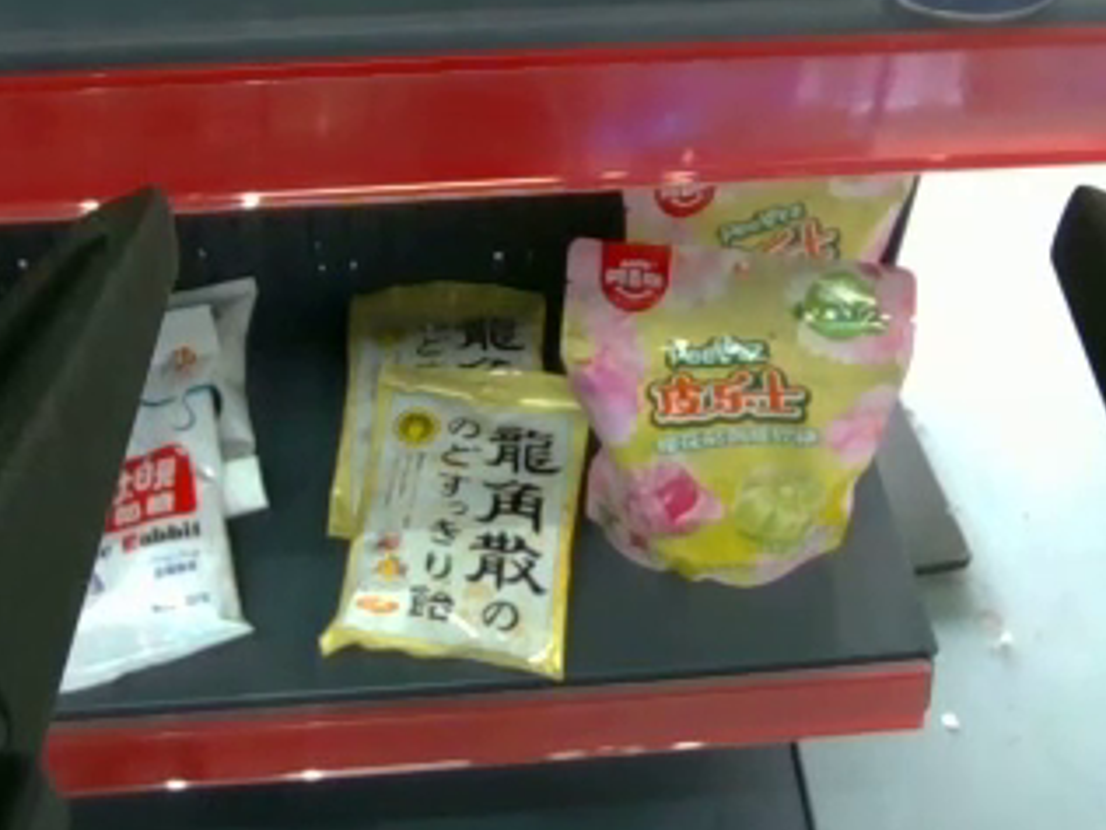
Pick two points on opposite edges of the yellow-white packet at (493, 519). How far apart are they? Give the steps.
Actual span ≈ 12.3 cm
Opposite edges: (369, 506), (571, 528)
Span in the image = sqrt((571 - 369)^2 + (528 - 506)^2) = 203 px
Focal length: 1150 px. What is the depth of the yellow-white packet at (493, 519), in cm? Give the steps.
Depth = focal length * actual span / span in the image = 1150 * 12.3 / 203 = 69.7 cm
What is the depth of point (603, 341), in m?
0.604
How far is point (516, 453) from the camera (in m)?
0.719
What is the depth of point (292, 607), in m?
0.662
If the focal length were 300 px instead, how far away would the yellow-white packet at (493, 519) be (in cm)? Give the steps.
Depth = focal length * actual span / span in the image = 300 * 12.3 / 203 = 18.2 cm
